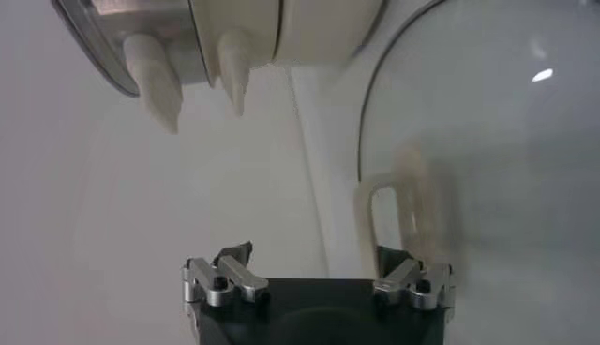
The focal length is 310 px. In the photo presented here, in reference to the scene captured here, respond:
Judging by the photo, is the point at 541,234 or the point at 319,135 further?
the point at 319,135

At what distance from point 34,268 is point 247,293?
55.1cm

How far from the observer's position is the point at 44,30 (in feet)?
1.724

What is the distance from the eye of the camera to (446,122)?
0.685 feet

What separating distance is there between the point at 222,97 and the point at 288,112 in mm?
124

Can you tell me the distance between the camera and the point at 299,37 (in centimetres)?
24.3

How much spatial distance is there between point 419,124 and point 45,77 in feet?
2.021

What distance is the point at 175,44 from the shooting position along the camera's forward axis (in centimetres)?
21.2

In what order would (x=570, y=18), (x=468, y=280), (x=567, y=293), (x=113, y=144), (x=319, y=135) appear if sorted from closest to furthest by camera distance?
(x=570, y=18) < (x=567, y=293) < (x=468, y=280) < (x=319, y=135) < (x=113, y=144)

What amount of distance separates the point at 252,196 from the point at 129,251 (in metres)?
0.230

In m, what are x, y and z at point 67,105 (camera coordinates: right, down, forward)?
(-0.405, -0.118, 0.526)

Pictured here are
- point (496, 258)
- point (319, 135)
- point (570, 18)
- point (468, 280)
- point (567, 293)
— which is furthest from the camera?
point (319, 135)

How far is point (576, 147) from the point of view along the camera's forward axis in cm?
13.9

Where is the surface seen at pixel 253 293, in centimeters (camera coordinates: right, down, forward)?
(-2.4, 5.9, 15.1)

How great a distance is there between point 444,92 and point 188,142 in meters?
0.460

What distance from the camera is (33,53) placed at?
52.1 centimetres

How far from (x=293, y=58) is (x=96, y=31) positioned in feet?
0.474

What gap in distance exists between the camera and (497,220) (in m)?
0.186

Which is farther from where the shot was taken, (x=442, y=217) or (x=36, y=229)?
(x=36, y=229)

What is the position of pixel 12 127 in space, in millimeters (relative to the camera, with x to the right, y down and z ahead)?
(-483, -77, 511)

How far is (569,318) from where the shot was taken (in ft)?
0.520

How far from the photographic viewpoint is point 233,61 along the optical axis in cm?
22.1

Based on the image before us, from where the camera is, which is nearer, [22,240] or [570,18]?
[570,18]
